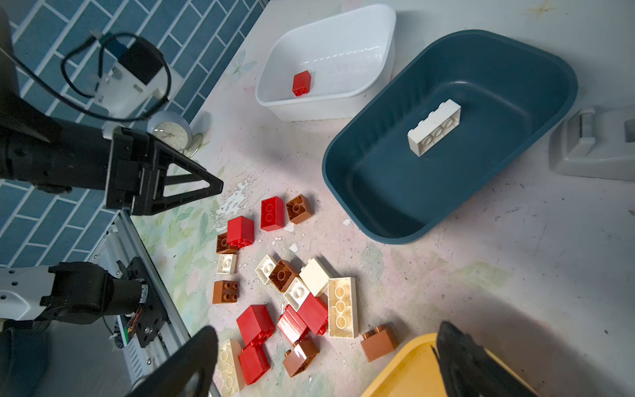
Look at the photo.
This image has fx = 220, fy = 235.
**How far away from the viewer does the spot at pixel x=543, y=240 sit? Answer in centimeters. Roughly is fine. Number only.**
23

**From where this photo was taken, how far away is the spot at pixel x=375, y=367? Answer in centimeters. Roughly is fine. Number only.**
25

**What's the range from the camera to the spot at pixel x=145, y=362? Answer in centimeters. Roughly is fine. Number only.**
41

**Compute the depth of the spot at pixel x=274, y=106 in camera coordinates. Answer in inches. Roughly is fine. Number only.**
15

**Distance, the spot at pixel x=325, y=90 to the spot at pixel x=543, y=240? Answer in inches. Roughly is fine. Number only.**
15

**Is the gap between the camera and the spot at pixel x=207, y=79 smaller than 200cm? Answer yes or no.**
yes

